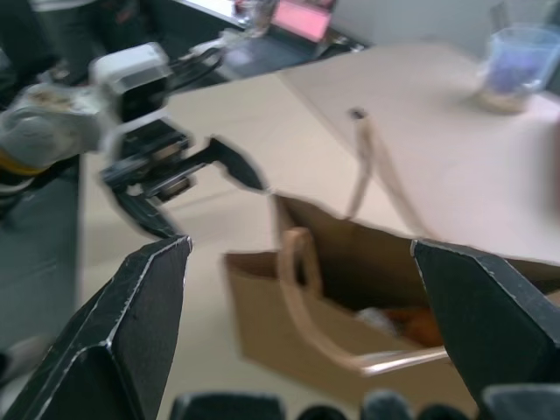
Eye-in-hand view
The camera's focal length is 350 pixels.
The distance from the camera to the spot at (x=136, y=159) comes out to 265 millimeters.
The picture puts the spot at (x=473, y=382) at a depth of 73 millimeters.
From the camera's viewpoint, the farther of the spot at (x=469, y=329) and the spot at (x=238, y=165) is the spot at (x=238, y=165).
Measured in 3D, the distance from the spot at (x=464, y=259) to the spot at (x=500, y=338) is 18 millimeters.
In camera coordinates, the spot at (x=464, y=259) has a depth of 79 millimeters.
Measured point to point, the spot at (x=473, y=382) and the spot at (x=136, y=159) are 256 millimeters apart.
